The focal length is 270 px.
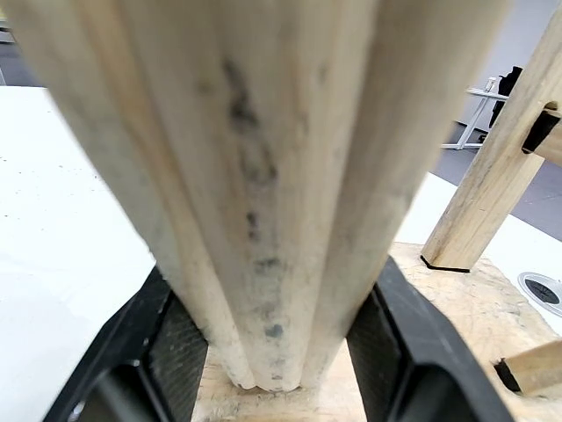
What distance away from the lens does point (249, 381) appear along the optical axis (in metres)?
0.096

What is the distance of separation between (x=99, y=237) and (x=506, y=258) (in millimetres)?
352

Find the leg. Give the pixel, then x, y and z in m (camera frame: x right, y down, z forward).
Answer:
[262, 177], at (-0.002, -0.008, 0.042)

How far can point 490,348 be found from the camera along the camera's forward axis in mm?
165

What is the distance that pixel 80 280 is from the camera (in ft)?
0.550

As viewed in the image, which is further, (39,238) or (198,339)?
(39,238)

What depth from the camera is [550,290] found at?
220 millimetres

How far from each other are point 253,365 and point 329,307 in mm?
39

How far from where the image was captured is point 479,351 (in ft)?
0.529

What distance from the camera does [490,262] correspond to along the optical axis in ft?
0.787

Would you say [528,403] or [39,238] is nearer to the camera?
[528,403]

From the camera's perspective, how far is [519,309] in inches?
7.83

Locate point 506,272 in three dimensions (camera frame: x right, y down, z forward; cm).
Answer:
(19.8, 3.9, 23.2)

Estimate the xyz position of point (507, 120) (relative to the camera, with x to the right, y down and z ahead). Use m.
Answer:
(0.145, -0.068, 0.167)

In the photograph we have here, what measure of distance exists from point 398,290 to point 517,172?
182mm

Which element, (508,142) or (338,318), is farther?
(508,142)

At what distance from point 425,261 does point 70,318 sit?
249 millimetres

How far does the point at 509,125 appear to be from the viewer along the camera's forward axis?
0.166 m
